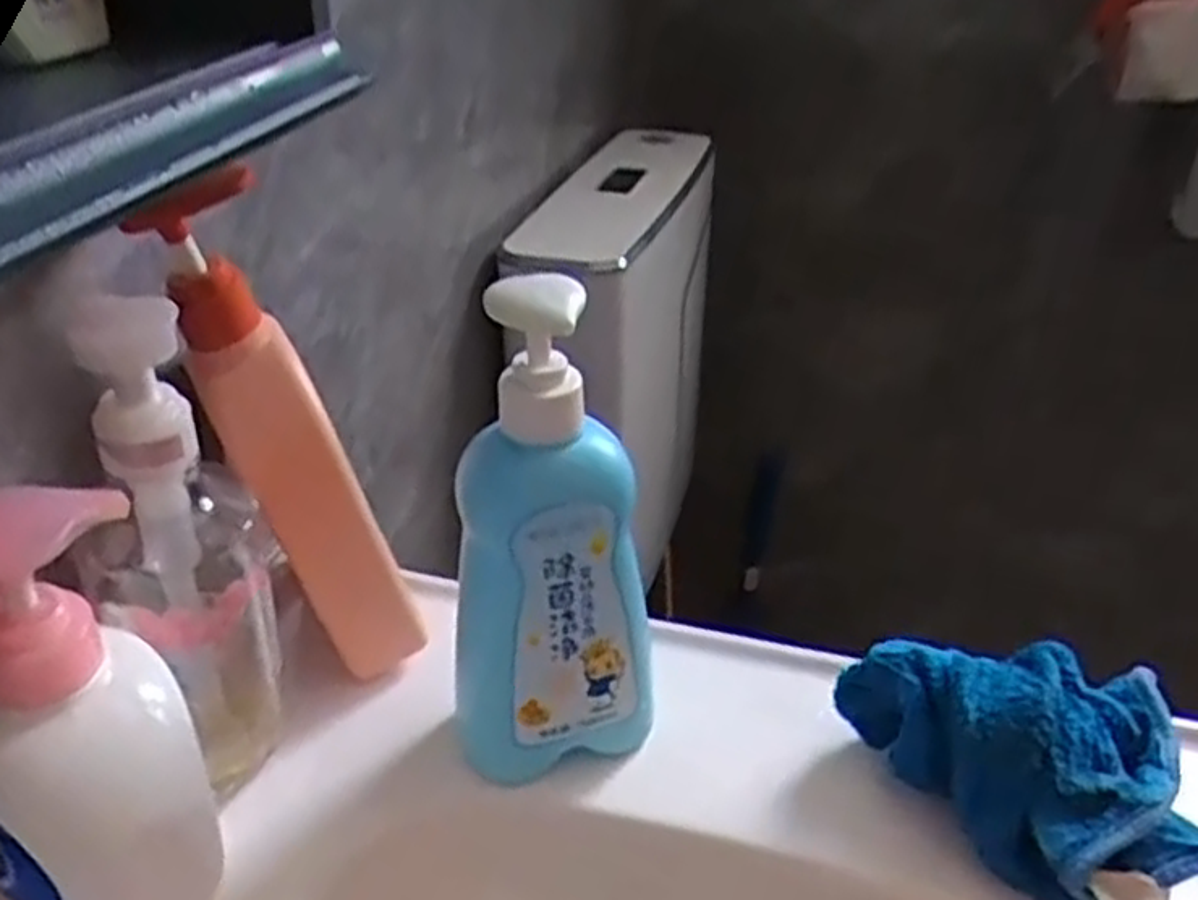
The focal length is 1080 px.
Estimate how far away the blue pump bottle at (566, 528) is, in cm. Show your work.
Edge pixels: (547, 273), (544, 773)
Physical size ≈ 19.3 cm
Size in pixels = √((547 − 544)² + (773 − 273)²) = 500 px
Distance from the camera = focal length × physical size ÷ size in pixels = 1080 × 19.3 ÷ 500 = 41.7 cm
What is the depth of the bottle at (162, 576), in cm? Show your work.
Edge pixels: (72, 313), (263, 764)
Physical size ≈ 18.6 cm
Size in pixels = √((263 − 72)² + (764 − 313)²) = 490 px
Distance from the camera = focal length × physical size ÷ size in pixels = 1080 × 18.6 ÷ 490 = 41.0 cm
